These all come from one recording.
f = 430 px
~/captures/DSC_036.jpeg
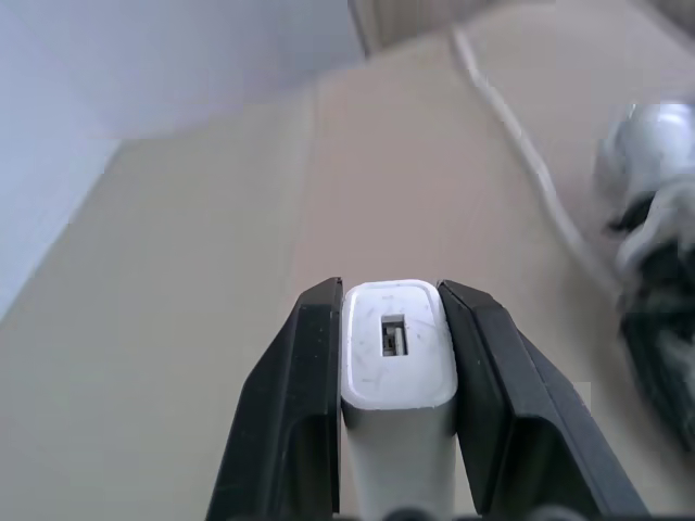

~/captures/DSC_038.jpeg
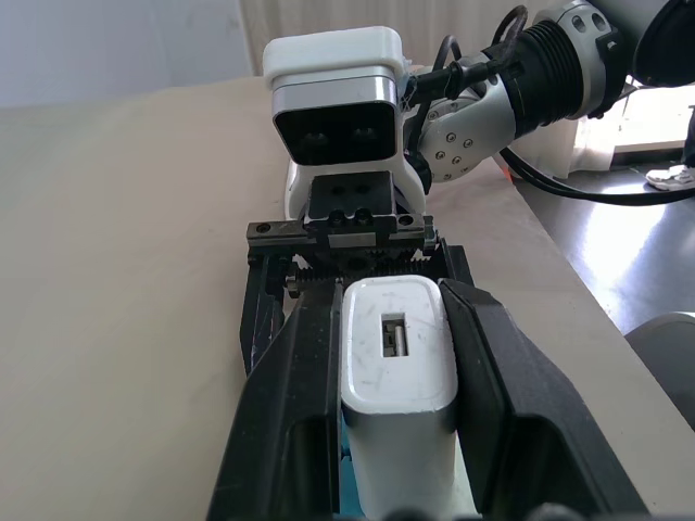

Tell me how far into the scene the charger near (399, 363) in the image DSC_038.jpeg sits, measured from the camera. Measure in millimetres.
It's 78 mm away.
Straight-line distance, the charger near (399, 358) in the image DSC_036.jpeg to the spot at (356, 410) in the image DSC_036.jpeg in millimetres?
It comes to 12 mm.
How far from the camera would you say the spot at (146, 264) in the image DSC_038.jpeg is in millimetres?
It's 250 mm away.
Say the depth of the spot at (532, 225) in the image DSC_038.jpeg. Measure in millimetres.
Looks like 258 mm.
